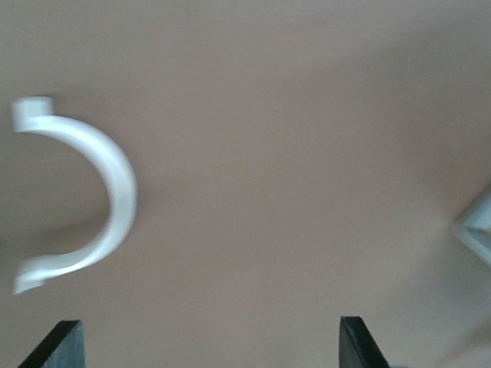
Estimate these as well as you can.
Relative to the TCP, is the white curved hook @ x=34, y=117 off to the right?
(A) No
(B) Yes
(A) No
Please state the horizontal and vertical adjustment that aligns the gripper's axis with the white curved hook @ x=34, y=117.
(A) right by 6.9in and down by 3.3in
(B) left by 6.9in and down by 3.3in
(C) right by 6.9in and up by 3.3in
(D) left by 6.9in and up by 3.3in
(D) left by 6.9in and up by 3.3in
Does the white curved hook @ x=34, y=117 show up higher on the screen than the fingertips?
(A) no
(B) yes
(B) yes
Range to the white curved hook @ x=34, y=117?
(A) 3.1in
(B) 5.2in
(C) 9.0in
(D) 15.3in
(D) 15.3in
